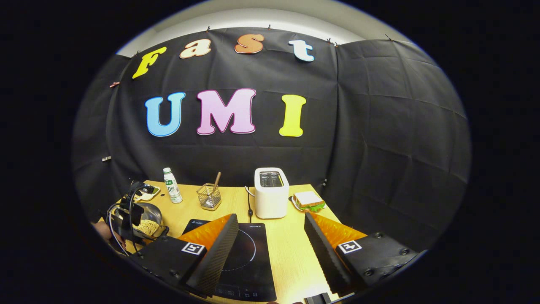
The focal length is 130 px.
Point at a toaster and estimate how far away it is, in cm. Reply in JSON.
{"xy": [271, 192], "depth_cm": 45.0}
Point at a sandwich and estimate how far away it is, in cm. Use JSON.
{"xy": [309, 200], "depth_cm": 53.4}
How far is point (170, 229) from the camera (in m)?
0.338
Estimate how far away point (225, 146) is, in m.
0.828
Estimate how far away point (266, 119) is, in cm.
83.4
